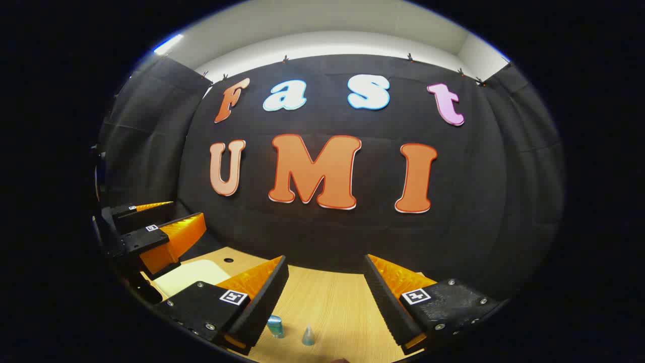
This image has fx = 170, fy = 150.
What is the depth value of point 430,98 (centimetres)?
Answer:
About 50.5 cm.
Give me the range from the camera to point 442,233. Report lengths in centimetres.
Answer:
Around 53.2 cm.
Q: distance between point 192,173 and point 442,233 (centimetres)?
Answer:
Around 137.2 cm.
